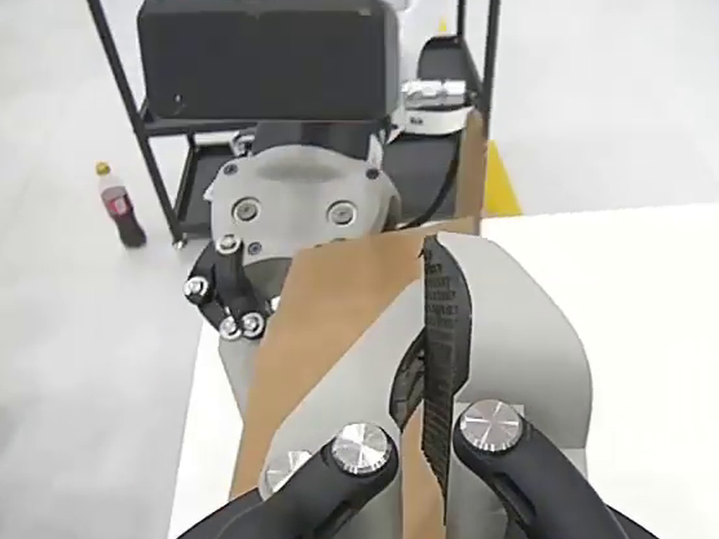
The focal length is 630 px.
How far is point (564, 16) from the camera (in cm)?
251.2
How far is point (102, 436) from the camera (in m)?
1.23
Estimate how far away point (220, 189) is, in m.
0.25
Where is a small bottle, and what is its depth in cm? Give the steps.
Location: (117, 200)
Edges: (97, 163), (139, 246)
Span in the image = sqrt((139 - 97)^2 + (246 - 163)^2) = 93 px
Real span ≈ 22.4 cm
Distance = focal length * real span / span in the image = 630 * 22.4 / 93 = 151.7 cm
